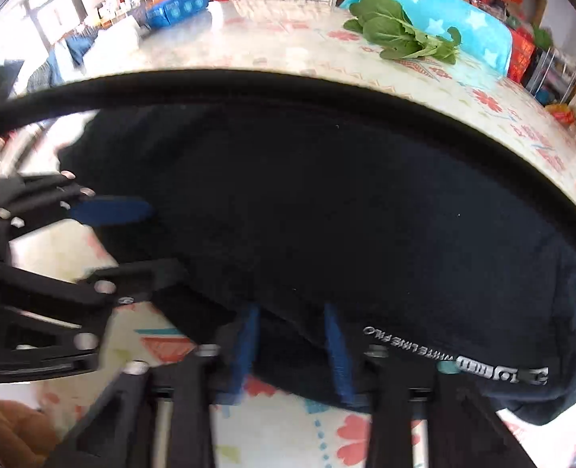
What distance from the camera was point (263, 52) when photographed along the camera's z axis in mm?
270

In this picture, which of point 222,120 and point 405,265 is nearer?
point 405,265

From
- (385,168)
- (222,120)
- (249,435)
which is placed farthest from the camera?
(222,120)

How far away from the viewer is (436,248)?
12.8 centimetres

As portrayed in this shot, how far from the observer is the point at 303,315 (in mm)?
122

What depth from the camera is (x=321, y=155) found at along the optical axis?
0.156 meters

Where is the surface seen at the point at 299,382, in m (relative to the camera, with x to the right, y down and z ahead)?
(0.006, 0.077, 0.111)

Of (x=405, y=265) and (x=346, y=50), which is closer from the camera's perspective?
(x=405, y=265)

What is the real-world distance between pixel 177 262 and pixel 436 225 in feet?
0.523

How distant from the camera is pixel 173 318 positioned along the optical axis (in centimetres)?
13.4

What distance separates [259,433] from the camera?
0.342 feet

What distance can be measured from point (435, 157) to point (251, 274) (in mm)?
149

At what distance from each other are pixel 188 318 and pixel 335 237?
0.098m

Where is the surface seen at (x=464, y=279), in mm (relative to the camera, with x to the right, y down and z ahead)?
(107, 27, 120)

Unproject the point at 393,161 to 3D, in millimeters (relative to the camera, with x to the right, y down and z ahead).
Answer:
(71, -49, 150)

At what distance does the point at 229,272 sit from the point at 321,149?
3.89 inches

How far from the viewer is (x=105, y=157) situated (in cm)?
18.4

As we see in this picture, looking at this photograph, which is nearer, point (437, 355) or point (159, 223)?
point (437, 355)

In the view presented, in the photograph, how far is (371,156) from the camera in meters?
0.153

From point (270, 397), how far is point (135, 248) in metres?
0.133

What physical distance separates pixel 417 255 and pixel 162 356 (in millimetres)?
166

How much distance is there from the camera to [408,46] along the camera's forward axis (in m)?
0.254

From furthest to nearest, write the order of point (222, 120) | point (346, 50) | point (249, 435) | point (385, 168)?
point (346, 50) > point (222, 120) > point (385, 168) > point (249, 435)
